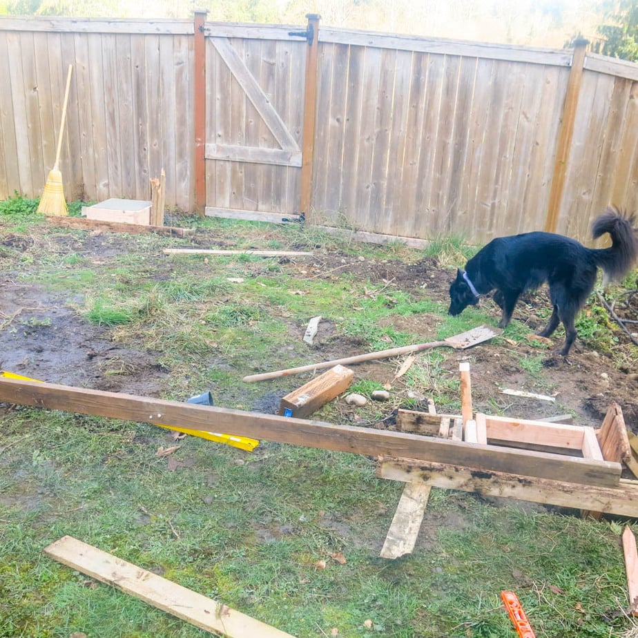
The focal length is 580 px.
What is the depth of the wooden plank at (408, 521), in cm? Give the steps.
Edge pixels: (420, 484), (393, 559)
Physical size ≈ 36.0 cm
Size in pixels = √((420 - 393)² + (559 - 484)²) = 80 px
Distance from the camera = focal length · physical size / size in pixels = 580 · 36.0 / 80 = 261.0 cm
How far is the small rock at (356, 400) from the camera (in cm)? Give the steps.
Edge pixels: (344, 397), (367, 403)
Physical size ≈ 15.7 cm
Size in pixels = √((367 - 344)² + (403 - 397)²) = 24 px
Distance from the camera = focal length · physical size / size in pixels = 580 · 15.7 / 24 = 379.4 cm
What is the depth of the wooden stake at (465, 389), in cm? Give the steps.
Edge pixels: (464, 362), (467, 421)
Physical size ≈ 35.7 cm
Size in pixels = √((467 - 464)² + (421 - 362)²) = 59 px
Distance from the camera = focal length · physical size / size in pixels = 580 · 35.7 / 59 = 350.9 cm
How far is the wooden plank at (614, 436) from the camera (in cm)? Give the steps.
Edge pixels: (609, 406), (623, 462)
Physical size ≈ 29.7 cm
Size in pixels = √((623 - 609)² + (462 - 406)²) = 58 px
Distance from the camera = focal length · physical size / size in pixels = 580 · 29.7 / 58 = 297.0 cm
